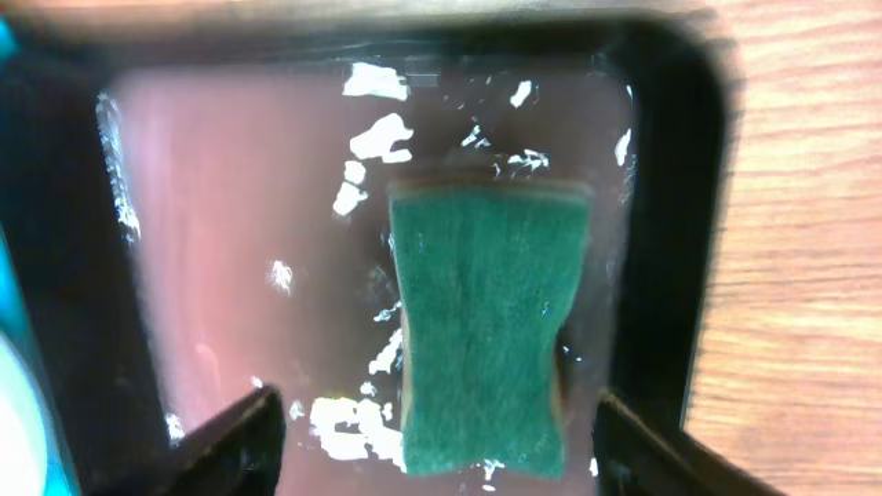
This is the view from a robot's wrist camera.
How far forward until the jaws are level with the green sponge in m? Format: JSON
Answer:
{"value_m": 0.041}
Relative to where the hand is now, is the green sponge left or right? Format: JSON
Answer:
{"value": "right"}
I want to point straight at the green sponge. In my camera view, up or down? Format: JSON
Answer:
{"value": "up"}
